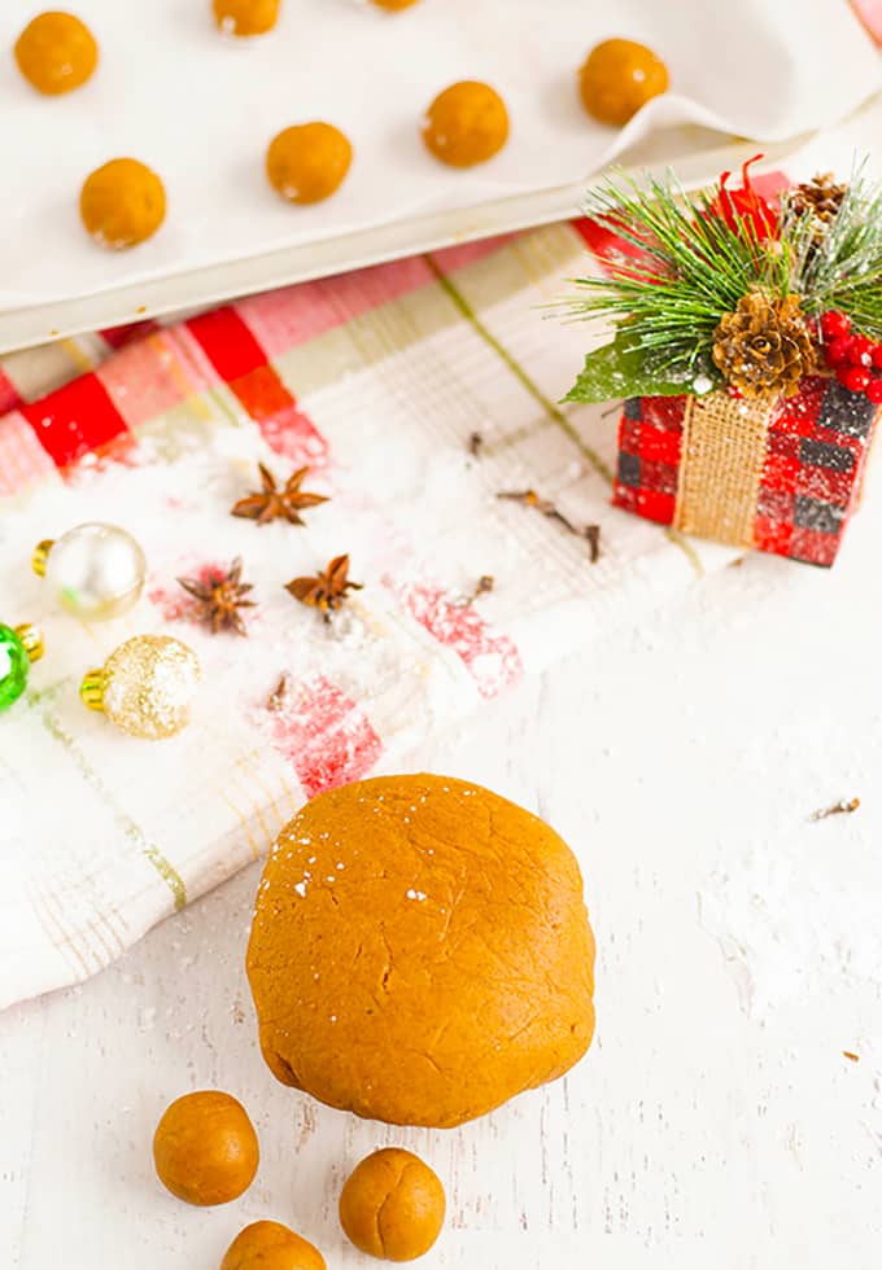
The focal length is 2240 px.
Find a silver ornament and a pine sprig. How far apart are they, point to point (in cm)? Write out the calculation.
Silver ornament: at (94, 570), depth: about 69.3 cm
Pine sprig: at (673, 268), depth: about 69.9 cm
Offset in the image plane: about 20.3 cm
Depth offset = 69.9 - 69.3 = 0.6 cm
Distance = sqrt(offset in the image plane^2 + depth offset^2) = sqrt(20.3^2 + 0.6^2) = 20.3 cm
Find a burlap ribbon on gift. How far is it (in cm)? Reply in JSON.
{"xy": [721, 467], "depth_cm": 71.7}
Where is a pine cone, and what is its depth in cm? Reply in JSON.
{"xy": [764, 345], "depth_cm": 67.0}
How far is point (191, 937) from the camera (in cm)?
67.3
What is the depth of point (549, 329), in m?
0.79
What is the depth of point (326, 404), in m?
0.78
